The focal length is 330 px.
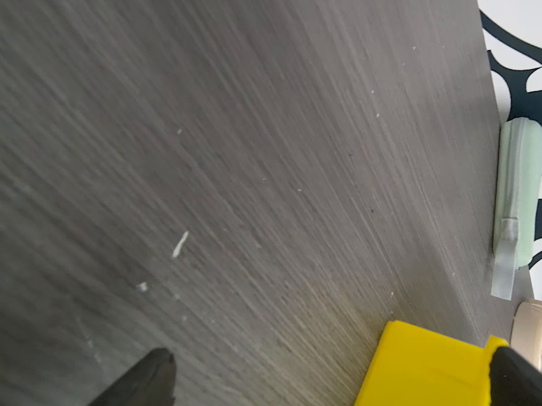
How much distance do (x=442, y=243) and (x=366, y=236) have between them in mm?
122

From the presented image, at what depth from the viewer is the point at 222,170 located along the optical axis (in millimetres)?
141

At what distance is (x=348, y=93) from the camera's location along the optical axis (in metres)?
0.19

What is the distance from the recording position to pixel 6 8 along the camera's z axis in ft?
0.32

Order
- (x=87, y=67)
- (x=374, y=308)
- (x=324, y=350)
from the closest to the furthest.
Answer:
(x=87, y=67) → (x=324, y=350) → (x=374, y=308)

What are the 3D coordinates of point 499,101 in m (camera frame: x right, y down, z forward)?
(0.308, -0.129, 0.390)

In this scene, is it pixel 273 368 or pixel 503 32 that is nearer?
pixel 273 368

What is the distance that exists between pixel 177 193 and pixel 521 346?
53.6cm

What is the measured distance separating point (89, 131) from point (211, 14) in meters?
0.06

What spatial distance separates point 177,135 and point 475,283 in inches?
13.98

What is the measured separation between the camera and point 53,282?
110 mm

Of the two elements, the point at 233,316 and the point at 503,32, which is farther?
the point at 503,32

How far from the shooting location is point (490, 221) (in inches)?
14.48

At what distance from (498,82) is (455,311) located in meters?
0.28

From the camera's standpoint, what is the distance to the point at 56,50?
0.347 ft

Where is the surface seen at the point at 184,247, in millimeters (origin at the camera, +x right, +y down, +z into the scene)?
(-32, 16, 134)

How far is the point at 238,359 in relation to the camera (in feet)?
0.50

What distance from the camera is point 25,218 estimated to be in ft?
0.34

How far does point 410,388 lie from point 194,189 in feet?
0.56

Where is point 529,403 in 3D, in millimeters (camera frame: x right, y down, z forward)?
(60, 44, 69)

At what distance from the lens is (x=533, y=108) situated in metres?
0.37

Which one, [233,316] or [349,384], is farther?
[349,384]

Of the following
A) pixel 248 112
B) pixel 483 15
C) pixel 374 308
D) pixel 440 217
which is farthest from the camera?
pixel 483 15
